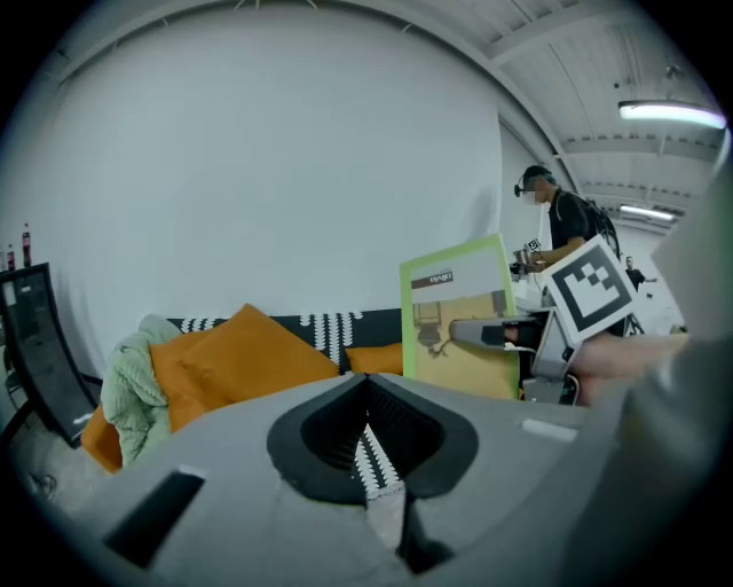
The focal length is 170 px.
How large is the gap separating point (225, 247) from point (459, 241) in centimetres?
133.1

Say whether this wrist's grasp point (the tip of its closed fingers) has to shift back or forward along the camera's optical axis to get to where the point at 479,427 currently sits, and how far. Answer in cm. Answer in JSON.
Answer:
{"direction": "back", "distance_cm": 6.4}

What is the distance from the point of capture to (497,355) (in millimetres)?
161

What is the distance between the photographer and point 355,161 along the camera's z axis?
2.329 feet

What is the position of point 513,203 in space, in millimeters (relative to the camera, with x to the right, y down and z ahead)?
(1658, -994, 1475)

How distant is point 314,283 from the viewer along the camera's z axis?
0.798 metres

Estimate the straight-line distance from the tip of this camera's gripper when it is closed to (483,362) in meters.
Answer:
0.145

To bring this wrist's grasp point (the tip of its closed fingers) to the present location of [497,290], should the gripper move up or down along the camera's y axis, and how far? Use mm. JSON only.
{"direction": "up", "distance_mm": 54}

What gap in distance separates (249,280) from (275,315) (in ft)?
0.673

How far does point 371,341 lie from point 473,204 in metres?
1.147

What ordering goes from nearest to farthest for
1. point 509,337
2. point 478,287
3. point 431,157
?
point 509,337
point 478,287
point 431,157

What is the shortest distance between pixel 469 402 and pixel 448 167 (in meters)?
1.256

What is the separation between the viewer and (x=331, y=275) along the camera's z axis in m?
0.819

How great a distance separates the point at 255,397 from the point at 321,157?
3.145 ft

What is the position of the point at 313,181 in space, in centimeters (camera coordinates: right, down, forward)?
(-23.9, -48.8, 67.4)

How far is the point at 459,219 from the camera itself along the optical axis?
1.017 m

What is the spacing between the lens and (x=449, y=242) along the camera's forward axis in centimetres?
103.1

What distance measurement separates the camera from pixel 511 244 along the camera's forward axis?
1594 millimetres

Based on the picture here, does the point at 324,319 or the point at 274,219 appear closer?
the point at 274,219

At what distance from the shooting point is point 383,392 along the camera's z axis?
0.084 metres

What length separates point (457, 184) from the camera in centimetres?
94.2

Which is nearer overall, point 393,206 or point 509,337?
point 509,337

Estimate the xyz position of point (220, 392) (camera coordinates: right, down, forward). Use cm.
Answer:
(-43.6, 30.3, 37.7)

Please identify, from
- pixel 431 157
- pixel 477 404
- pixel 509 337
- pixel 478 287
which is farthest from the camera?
pixel 431 157

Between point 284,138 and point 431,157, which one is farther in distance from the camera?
point 431,157

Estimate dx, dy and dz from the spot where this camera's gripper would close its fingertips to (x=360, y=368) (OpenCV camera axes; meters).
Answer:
(-0.039, 0.307, 0.652)

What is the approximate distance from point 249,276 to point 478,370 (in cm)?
84.2
